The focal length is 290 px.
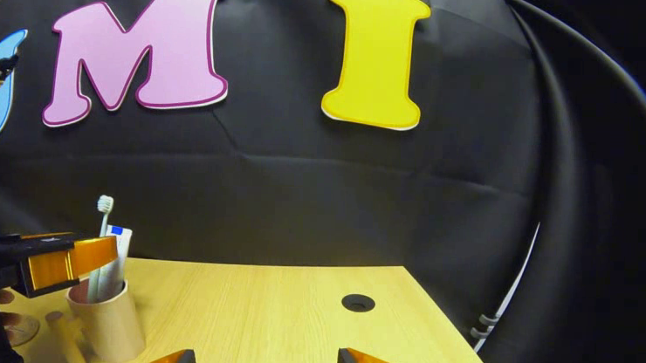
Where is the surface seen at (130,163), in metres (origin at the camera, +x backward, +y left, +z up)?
(-0.409, 0.331, 0.050)

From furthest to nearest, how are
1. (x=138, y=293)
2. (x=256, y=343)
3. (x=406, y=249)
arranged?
(x=406, y=249) → (x=138, y=293) → (x=256, y=343)

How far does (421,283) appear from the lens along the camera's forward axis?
0.56 metres

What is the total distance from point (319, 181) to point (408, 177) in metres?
0.16

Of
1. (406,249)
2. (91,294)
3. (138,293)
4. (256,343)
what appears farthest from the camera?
(406,249)

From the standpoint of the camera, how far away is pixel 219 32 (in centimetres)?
37.5

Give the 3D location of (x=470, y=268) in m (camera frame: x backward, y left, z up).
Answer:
(-0.551, -0.347, -0.200)

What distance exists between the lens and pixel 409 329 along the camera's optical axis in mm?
347

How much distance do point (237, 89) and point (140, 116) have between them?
0.563ft

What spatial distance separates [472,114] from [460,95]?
0.05 meters

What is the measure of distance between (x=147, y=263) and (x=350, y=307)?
0.42 metres

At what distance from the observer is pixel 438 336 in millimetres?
326

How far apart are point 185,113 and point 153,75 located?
0.10 m

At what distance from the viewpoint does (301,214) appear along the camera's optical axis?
498mm

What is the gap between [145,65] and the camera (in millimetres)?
360

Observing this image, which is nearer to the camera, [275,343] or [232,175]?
[275,343]

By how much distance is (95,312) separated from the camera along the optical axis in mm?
186

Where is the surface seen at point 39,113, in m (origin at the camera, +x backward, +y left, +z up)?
(-0.319, 0.520, 0.194)

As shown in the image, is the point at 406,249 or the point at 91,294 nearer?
the point at 91,294

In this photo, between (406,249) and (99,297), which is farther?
(406,249)

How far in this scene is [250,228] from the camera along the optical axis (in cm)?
49.5

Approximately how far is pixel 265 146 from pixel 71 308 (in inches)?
15.20

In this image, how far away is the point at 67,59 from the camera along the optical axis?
30.5 centimetres
